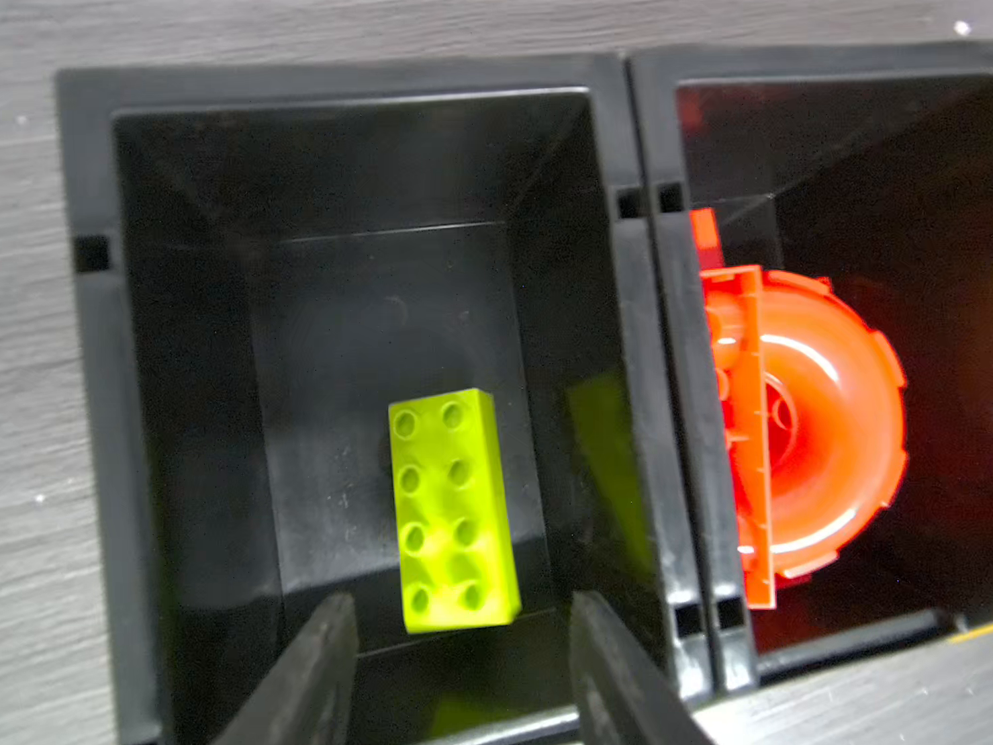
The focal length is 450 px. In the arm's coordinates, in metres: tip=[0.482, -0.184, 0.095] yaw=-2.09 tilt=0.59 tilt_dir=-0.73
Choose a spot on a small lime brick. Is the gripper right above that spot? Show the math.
Small lime brick: pixel (449, 486)
Where the gripper would land: (437, 571)
Error right in the image ≈ 0.003 m
Error up in the image ≈ 0.023 m
Image right, in the arm's axes = (cos(yaw), sin(yaw)) = (cos(-2.09), sin(-2.09)) = (-0.496, -0.868)
Image up, in the arm's axes = (-sin(yaw), cos(yaw)) = (0.868, -0.496)
Move = error right × image right + error up × image up = 0.003 × (-0.496, -0.868) + 0.023 × (0.868, -0.496) = (0.018, -0.014) m
Target = tip + move = (0.482, -0.184) + (0.018, -0.014) = (0.500, -0.198) m
Length of the move = √(0.018² + (-0.014)²) = 0.023 m
Lined up (within 0.02 m)? 0.023 ≥ 0.02, so no
